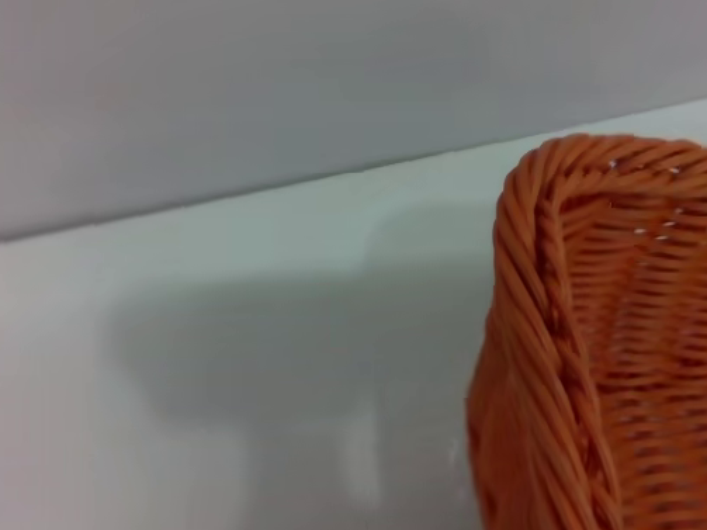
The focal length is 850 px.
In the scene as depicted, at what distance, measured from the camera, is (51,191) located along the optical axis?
302mm

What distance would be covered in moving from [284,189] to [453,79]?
8.1 cm

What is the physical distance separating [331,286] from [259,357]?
0.039 meters

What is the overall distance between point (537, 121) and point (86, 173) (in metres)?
0.183

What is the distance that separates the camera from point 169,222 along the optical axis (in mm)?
333

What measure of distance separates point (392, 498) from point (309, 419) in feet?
0.129

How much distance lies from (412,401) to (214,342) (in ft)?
0.247

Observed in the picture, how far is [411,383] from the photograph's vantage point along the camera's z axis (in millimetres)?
313

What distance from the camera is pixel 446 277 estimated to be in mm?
334

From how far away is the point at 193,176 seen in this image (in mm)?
321

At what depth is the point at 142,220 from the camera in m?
0.331

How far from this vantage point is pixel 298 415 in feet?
0.999

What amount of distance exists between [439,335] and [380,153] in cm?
7.8

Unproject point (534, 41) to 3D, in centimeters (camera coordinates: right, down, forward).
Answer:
(6.6, -8.2, 31.2)

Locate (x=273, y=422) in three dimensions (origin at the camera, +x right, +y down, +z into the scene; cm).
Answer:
(-2.8, 5.5, 30.3)

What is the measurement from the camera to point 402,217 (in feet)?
1.130

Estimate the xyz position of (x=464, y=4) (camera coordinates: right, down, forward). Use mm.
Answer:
(37, -86, 282)

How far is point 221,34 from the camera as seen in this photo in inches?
10.26
